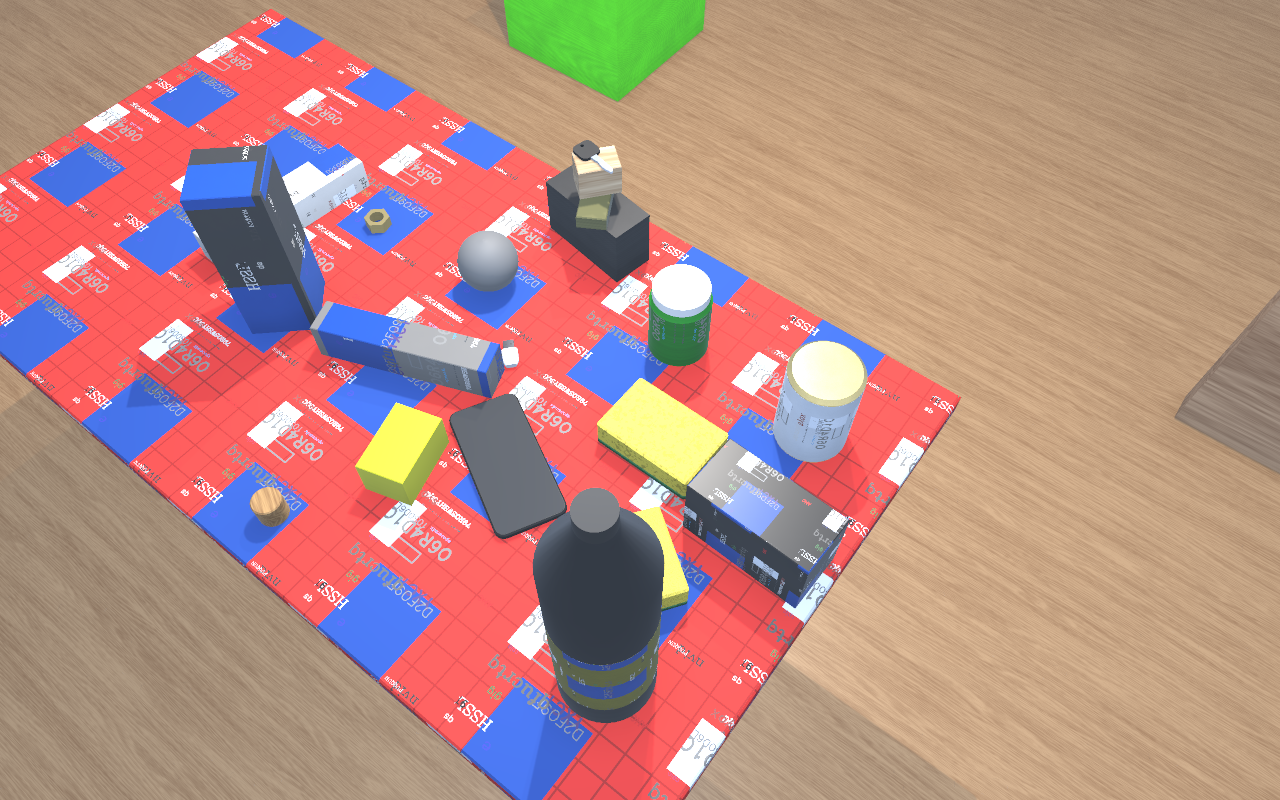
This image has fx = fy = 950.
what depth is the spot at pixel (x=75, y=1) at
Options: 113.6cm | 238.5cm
238.5cm
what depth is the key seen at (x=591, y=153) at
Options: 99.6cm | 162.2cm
99.6cm
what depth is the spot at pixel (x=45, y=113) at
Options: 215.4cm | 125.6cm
215.4cm
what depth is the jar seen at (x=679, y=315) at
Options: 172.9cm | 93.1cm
93.1cm
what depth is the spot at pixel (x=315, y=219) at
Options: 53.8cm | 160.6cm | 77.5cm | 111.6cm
111.6cm
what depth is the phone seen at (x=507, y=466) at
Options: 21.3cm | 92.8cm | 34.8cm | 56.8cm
92.8cm
